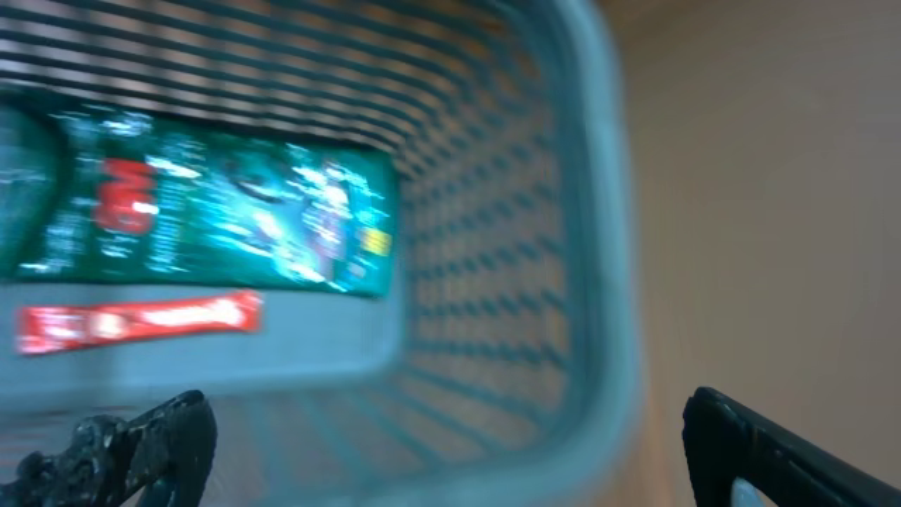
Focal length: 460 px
| jaw tip to the green packet at 199,204 distance | 13.9 inches |
| lateral correction for the red-and-white crinkled plastic packet at 58,328 | Left |
| forward gap from fingertips along the tool axis to the red-and-white crinkled plastic packet at 58,328 | 7.8 inches |
